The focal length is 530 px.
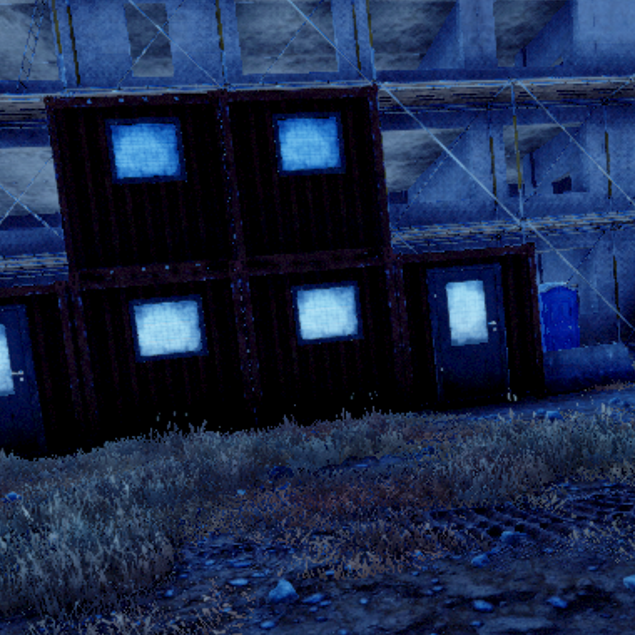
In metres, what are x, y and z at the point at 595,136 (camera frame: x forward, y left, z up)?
(18.41, -9.18, 5.78)

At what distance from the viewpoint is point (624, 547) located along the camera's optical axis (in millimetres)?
2577

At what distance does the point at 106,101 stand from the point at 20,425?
4.92m

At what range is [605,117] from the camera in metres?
18.2

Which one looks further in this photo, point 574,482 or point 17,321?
point 17,321

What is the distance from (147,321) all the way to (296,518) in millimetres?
5449

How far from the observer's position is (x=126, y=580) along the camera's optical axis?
2.69 m

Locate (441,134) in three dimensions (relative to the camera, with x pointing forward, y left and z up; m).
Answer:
(19.49, -4.33, 6.12)

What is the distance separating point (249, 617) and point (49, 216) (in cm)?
2461

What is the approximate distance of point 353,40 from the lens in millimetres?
17548

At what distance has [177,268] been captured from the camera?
8.38m

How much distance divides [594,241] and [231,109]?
1413cm

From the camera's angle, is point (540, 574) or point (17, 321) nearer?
point (540, 574)

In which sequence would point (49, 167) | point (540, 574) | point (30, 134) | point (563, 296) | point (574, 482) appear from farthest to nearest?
point (49, 167), point (30, 134), point (563, 296), point (574, 482), point (540, 574)

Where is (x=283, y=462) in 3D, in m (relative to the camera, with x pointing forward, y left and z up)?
(5.52, 0.36, -1.56)

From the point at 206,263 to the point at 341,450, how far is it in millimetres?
4102

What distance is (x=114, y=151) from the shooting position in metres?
8.44

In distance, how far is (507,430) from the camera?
5.23 metres

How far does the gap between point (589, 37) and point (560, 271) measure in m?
7.56

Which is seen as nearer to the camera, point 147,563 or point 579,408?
point 147,563

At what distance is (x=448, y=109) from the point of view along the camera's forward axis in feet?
57.5

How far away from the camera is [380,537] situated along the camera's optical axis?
3123 mm

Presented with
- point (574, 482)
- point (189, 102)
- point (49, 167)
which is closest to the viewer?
point (574, 482)
